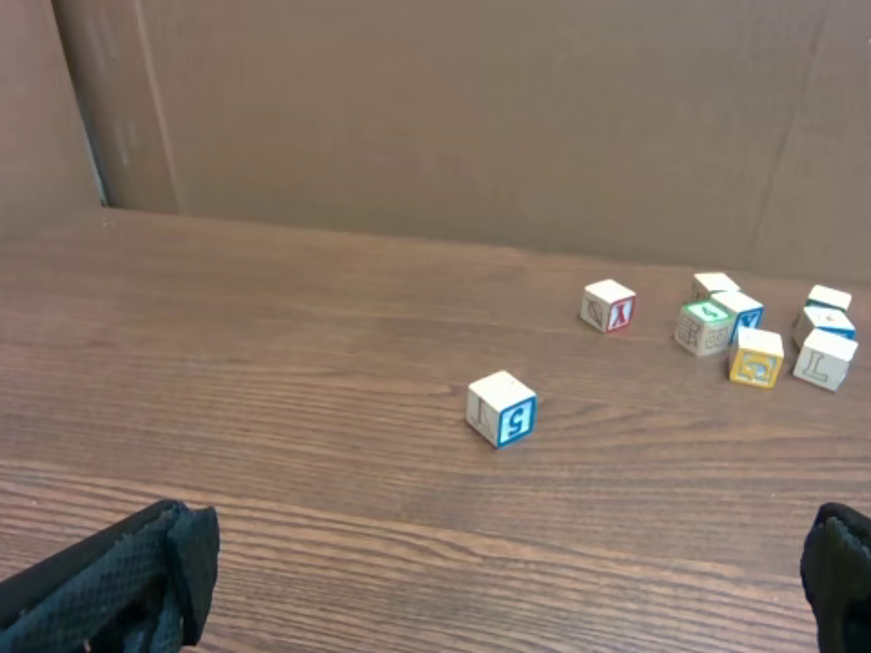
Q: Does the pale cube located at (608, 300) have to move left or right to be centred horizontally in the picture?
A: left
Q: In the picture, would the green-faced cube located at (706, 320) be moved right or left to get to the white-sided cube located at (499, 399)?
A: left
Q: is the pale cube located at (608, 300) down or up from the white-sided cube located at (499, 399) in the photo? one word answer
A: up
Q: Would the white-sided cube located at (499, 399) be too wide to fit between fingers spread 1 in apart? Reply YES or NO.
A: YES
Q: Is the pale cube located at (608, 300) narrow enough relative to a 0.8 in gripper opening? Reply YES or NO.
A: NO
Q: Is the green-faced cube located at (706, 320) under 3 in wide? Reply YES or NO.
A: YES
